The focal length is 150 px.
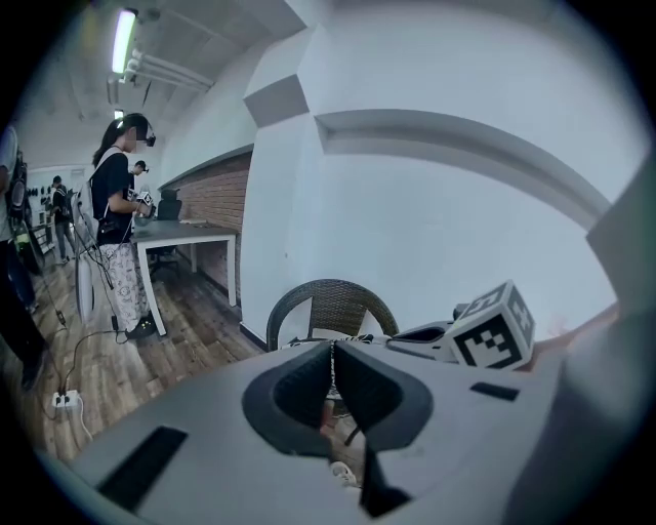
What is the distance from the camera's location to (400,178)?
2.086 feet

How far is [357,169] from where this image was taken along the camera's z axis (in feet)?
2.347

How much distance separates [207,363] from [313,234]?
43.32 inches

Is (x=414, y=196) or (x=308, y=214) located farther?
(x=308, y=214)

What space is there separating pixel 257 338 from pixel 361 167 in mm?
1294

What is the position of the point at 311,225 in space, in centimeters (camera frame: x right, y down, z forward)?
(-10.2, -21.2, 86.4)

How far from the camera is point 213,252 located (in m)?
1.536

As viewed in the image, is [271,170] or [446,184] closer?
[446,184]

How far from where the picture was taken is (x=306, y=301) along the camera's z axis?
838mm

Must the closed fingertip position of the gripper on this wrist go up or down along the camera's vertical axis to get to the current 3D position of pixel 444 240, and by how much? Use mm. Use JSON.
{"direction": "up", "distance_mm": 150}

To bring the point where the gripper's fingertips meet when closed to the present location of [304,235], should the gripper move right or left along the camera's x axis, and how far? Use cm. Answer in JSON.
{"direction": "left", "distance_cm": 14.2}

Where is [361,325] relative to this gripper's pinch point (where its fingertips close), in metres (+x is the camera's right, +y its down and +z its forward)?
(0.158, 0.274, 0.642)

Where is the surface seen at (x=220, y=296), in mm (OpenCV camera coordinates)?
(-1215, 392, 1511)

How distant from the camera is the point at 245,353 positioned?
0.939m

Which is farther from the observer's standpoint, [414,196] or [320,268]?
[320,268]

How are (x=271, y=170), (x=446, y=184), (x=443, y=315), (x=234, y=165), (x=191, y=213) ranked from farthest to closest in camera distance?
(x=191, y=213) > (x=234, y=165) > (x=271, y=170) > (x=443, y=315) > (x=446, y=184)

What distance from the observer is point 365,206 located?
73.2 cm

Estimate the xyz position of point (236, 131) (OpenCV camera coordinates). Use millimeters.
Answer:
(-766, -1079, 935)

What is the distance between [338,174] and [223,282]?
62.85 inches

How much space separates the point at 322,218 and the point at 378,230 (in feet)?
1.036

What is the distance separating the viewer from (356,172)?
2.364 feet

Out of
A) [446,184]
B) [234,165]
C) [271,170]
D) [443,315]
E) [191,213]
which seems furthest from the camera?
[191,213]

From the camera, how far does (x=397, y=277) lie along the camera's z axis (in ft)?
2.346

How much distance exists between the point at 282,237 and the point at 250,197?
1.201 feet

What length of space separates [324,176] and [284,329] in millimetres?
974

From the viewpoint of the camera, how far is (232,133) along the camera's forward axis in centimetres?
96.1

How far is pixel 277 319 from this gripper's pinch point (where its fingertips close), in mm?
588
